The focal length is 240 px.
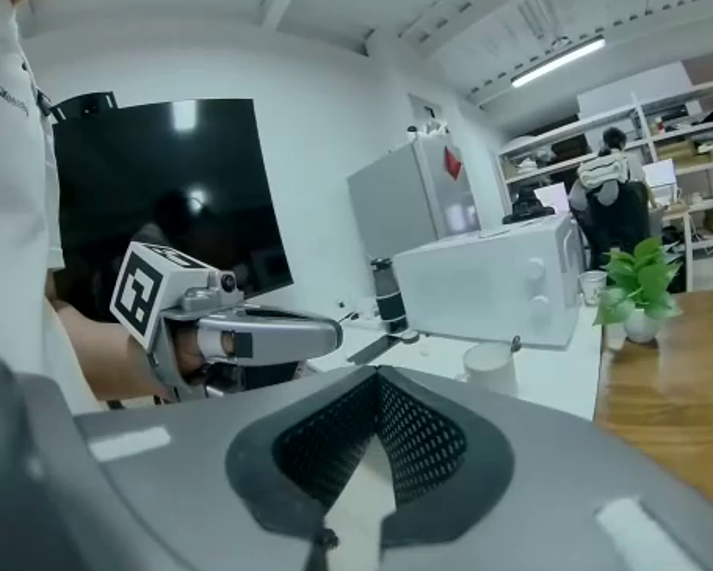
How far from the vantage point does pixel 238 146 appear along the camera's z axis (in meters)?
0.695

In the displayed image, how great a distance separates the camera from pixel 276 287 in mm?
786

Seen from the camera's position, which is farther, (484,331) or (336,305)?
(336,305)

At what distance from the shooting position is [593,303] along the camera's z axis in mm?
449

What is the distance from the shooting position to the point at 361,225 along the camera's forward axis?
1.394 m

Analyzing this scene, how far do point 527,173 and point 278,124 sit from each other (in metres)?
3.139

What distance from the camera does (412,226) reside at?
43.74 inches

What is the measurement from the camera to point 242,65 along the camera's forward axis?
3.309 feet

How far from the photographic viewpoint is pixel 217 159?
0.659m

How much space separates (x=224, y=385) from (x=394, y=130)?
1.980 metres

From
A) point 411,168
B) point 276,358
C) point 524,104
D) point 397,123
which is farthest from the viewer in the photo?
point 524,104

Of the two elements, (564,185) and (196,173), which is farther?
(564,185)

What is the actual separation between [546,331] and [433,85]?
2.410 metres

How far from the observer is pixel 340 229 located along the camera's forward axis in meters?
1.381

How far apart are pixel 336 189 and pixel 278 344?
1.348m

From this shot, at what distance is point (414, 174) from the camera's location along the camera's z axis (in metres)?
1.009

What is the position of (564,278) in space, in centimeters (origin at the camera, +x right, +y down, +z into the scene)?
(40.3, -0.3, 36.2)

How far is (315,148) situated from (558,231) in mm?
1349

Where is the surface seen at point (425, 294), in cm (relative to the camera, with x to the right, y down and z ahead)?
(19.5, 2.7, 65.7)

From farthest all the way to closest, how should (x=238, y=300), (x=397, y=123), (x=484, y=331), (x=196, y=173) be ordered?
(x=397, y=123), (x=196, y=173), (x=484, y=331), (x=238, y=300)

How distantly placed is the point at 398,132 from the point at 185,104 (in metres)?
1.497

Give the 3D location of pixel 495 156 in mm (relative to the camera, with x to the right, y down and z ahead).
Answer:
(1967, -1809, 2702)

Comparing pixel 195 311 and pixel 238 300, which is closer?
pixel 195 311
